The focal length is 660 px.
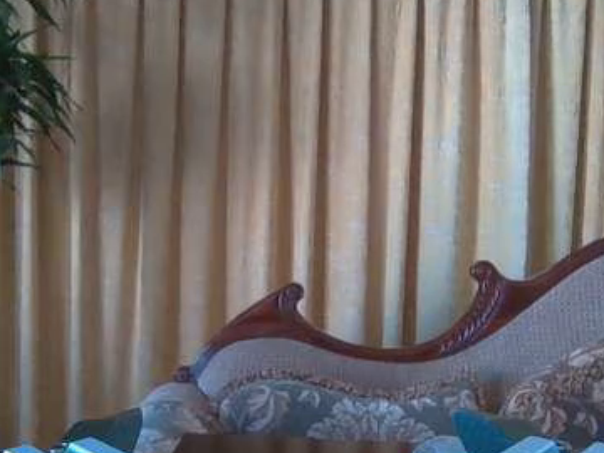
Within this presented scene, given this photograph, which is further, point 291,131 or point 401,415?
point 291,131

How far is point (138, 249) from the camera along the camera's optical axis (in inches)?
99.21

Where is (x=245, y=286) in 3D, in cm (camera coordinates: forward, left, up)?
(250.4, 21.5, -22.9)

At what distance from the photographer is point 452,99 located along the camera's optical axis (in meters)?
2.48

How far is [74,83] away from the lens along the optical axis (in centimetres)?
250.8

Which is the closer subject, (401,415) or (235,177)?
(401,415)

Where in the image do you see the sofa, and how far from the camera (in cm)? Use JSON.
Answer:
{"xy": [515, 378], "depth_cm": 184.4}

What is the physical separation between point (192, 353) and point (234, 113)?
924 millimetres

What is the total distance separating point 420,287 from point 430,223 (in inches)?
9.47

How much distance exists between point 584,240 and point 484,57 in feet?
2.51

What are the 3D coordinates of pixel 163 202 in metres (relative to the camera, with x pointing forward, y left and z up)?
(2.517, 0.530, 0.091)

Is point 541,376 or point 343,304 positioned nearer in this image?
point 541,376

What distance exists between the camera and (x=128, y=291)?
2.52 m

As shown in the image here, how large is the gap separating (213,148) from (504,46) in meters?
1.12

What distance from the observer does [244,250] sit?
98.74 inches

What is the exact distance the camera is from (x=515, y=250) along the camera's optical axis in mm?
2420

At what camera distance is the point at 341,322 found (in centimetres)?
248.9

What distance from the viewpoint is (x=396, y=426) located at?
166.3cm
